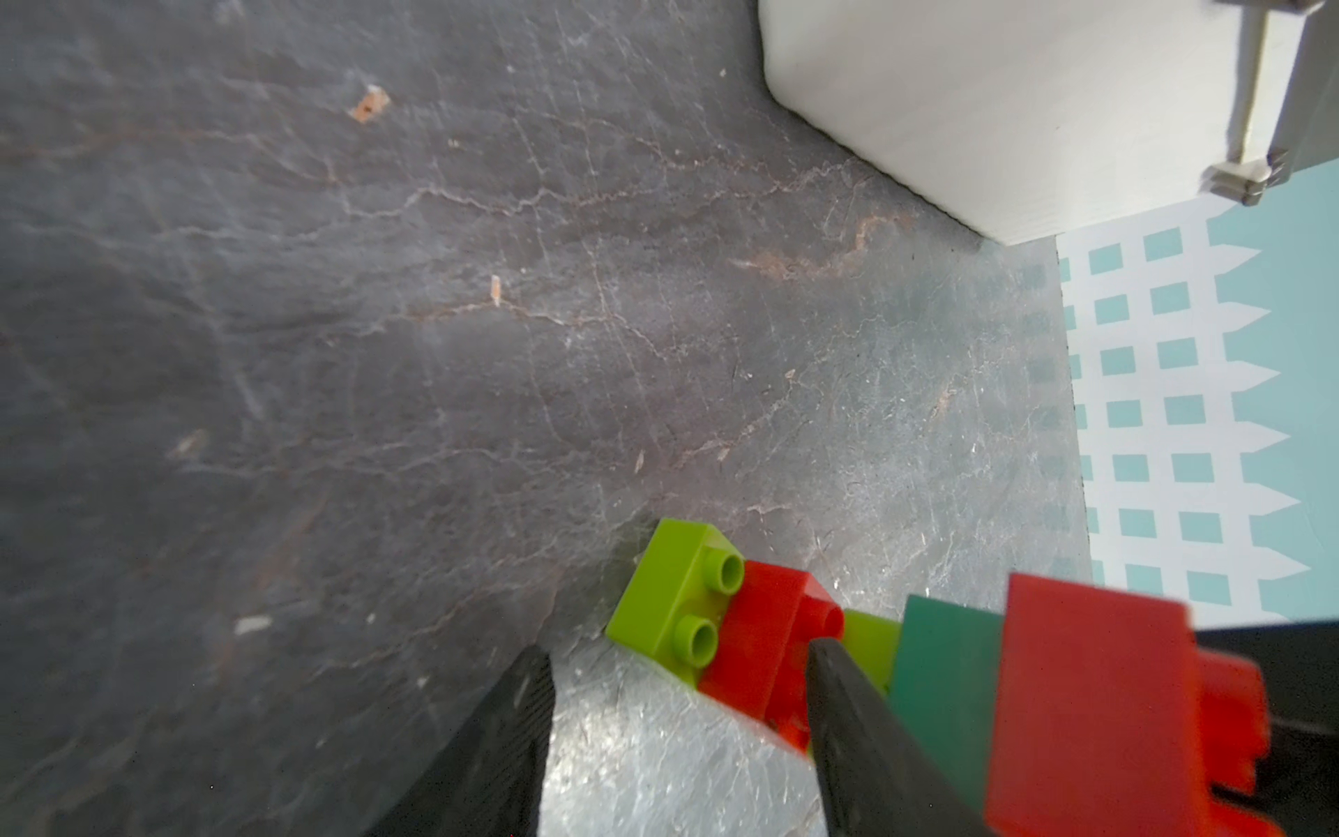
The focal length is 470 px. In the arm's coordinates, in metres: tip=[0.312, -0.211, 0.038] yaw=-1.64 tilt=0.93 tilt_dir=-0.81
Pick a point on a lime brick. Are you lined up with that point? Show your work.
Lime brick: pixel (685, 582)
Going straight down, the gripper lands at: (634, 656)
Gap right in the image ~ 0.011 m
Gap up in the image ~ 0.015 m
Image right, in the arm's axes = (cos(yaw), sin(yaw)) = (cos(-1.64), sin(-1.64)) = (-0.069, -0.998)
Image up, in the arm's axes = (-sin(yaw), cos(yaw)) = (0.998, -0.069)
Move = gap right * image right + gap up * image up = 0.011 * (-0.069, -0.998) + 0.015 * (0.998, -0.069) = (0.014, -0.012) m
Goal = tip + move = (0.312, -0.211) + (0.014, -0.012) = (0.326, -0.223) m
Distance to move = sqrt(0.014**2 + (-0.012)**2) = 0.018 m
Lined up (within 0.02 m)? 0.018 < 0.02, so yes
